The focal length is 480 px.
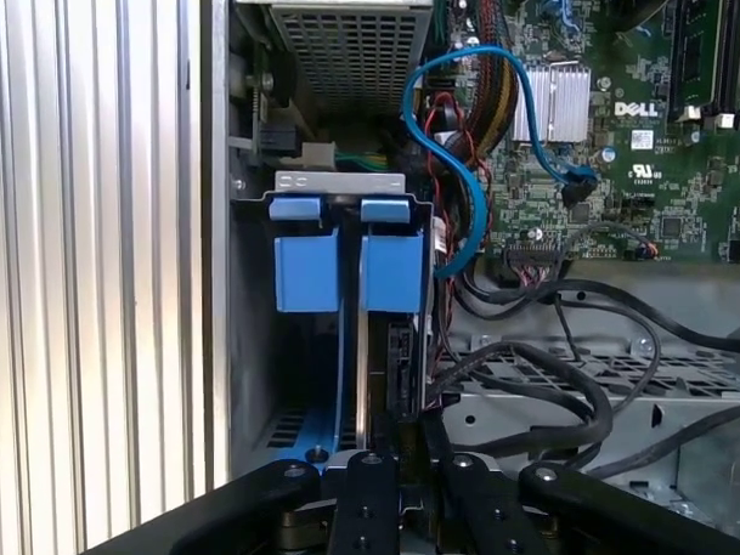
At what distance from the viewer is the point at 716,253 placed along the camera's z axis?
0.303 m

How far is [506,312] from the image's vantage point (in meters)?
0.309

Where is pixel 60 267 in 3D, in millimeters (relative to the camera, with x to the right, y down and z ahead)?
(-207, -6, 317)

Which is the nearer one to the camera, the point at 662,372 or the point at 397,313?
the point at 397,313

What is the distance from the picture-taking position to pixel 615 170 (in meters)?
0.297

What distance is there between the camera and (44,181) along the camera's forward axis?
0.313 m

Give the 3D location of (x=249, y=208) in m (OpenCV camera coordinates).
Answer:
(-0.042, -0.024, 0.168)

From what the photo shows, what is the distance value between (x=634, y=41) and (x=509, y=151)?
0.099 metres

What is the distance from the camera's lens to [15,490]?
1.071ft

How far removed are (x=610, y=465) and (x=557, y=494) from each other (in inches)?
6.10

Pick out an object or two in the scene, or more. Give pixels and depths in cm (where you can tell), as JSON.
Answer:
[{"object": "disk", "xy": [391, 349], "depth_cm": 17.3}, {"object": "looping blue cable", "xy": [464, 168]}]

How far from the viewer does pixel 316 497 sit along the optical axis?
0.329 feet

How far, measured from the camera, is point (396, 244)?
0.540 ft

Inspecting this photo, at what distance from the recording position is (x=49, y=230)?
0.315 m

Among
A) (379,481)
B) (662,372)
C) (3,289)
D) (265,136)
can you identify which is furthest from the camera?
(3,289)

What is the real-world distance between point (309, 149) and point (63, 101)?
0.207 m

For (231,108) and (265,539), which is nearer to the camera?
(265,539)

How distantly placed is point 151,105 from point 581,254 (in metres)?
0.293
